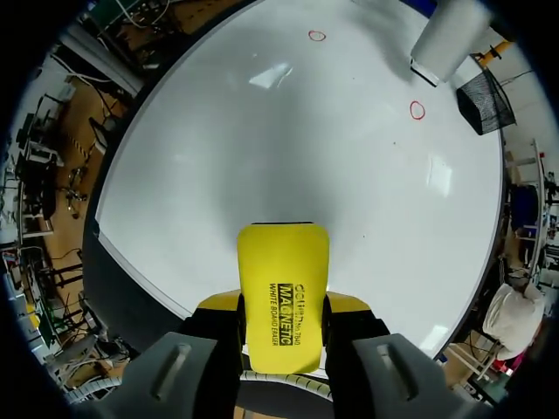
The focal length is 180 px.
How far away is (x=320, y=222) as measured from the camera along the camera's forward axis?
15.9 cm

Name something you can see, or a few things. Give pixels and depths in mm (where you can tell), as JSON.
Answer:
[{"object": "black mesh holder", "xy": [484, 100]}, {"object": "yellow eraser", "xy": [285, 279], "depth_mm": 90}]

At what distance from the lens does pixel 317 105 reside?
0.158m

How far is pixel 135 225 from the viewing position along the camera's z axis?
0.158 metres

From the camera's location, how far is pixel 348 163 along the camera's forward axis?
15.9cm

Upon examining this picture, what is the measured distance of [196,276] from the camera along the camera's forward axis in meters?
0.159

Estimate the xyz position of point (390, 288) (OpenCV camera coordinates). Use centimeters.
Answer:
(11.3, 7.9, 16.0)

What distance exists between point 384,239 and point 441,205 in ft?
0.313

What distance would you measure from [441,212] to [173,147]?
310mm

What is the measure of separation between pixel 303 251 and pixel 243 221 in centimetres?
8.3

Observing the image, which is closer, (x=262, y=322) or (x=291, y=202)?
(x=262, y=322)

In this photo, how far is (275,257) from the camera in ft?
0.297

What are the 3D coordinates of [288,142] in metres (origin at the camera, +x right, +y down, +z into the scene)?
(0.004, -0.064, 0.158)

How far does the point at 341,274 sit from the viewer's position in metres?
0.160

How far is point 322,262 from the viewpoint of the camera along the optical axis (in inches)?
3.60

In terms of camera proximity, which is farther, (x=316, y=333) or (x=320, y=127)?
(x=320, y=127)

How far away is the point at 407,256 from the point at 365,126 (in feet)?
0.466

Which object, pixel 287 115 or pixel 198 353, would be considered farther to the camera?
pixel 287 115
